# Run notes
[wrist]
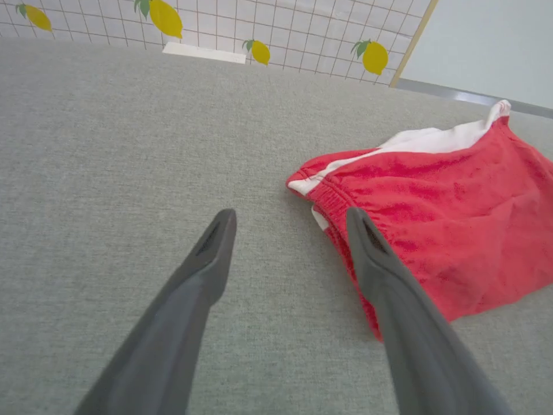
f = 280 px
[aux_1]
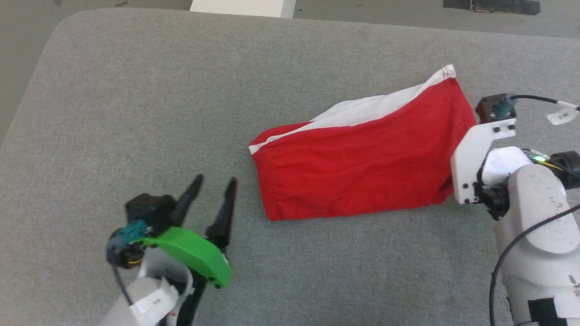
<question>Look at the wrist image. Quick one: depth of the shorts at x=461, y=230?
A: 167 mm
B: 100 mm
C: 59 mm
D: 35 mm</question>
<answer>A</answer>
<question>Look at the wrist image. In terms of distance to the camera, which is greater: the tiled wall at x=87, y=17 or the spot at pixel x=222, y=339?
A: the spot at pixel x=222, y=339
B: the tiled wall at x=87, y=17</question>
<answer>B</answer>
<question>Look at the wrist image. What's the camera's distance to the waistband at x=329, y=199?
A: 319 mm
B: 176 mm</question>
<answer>B</answer>
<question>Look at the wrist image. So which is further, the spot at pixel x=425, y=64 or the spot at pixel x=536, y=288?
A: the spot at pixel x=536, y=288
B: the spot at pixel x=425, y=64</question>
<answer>B</answer>
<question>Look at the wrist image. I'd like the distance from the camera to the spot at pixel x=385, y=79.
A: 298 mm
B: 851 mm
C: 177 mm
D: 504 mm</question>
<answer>B</answer>
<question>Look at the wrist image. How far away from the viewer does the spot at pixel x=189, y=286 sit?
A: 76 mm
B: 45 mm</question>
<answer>A</answer>
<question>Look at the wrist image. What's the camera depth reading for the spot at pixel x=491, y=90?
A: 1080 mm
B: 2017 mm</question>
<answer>A</answer>
